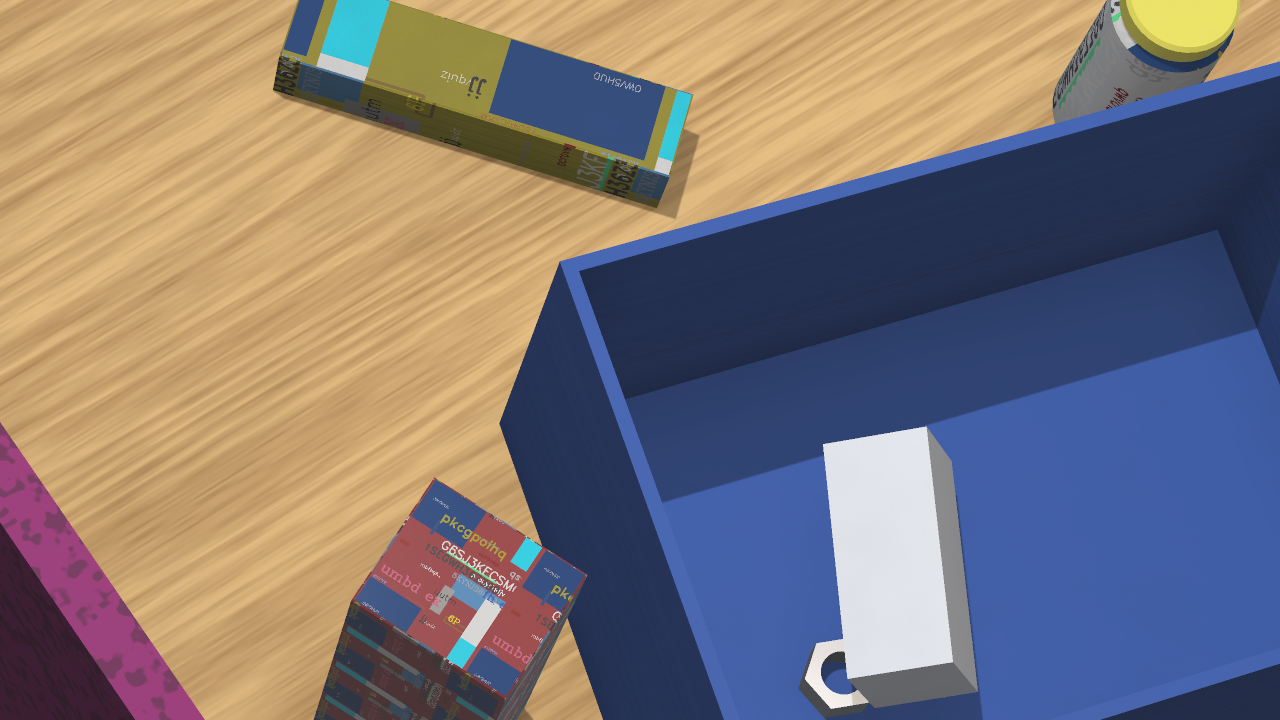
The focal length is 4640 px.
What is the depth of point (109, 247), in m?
2.20
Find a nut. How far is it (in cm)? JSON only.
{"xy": [819, 689], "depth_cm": 215.7}
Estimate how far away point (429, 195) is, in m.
2.23
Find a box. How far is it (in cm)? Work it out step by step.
Position in the image: (485, 94)
Edges: (287, 31), (676, 151)
Size in the image = sqrt((676 - 287)^2 + (151 - 31)^2) = 407 px
Real size: about 19.4 cm
Distance from the camera = focal length * real size / size in the image = 4640 * 19.4 / 407 = 221.2 cm
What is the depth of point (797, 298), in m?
2.15
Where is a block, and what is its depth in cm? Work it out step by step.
Position in the image: (899, 568)
Edges: (884, 434), (914, 701)
Size in the image = sqrt((914 - 884)^2 + (701 - 434)^2) = 269 px
Real size: about 12.4 cm
Distance from the camera = focal length * real size / size in the image = 4640 * 12.4 / 269 = 213.9 cm
